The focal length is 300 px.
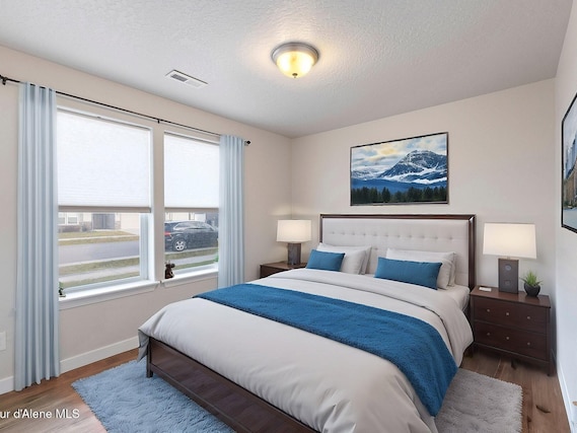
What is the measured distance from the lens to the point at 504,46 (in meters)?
2.14

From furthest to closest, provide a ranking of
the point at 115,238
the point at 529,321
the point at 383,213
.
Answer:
the point at 383,213 → the point at 115,238 → the point at 529,321

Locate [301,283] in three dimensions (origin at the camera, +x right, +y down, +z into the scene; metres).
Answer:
(0.14, 0.67, 3.00)

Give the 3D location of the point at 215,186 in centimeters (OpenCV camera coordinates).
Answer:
(-93, -39, 387)

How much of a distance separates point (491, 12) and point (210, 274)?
11.7ft

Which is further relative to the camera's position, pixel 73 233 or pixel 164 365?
pixel 73 233

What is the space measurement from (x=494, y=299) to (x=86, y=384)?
137 inches

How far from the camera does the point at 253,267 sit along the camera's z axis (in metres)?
4.26

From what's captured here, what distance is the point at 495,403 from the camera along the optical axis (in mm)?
2035

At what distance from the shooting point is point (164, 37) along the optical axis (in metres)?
2.16

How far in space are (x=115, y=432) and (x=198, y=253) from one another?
2.08m

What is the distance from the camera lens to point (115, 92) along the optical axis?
294cm

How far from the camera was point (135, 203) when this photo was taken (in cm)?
315

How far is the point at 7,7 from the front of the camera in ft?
6.26

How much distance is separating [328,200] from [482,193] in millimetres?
1962

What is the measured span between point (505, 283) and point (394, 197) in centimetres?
149

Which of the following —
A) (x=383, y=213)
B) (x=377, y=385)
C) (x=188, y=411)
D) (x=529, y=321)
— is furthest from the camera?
(x=383, y=213)

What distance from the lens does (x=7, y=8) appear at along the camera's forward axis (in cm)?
192

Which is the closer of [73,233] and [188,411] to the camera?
[188,411]

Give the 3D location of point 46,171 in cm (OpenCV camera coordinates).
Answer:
(-197, -36, 252)

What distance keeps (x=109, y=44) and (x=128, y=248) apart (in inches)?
75.4

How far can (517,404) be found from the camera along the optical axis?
2.01 meters

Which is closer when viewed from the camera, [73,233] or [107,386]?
[107,386]
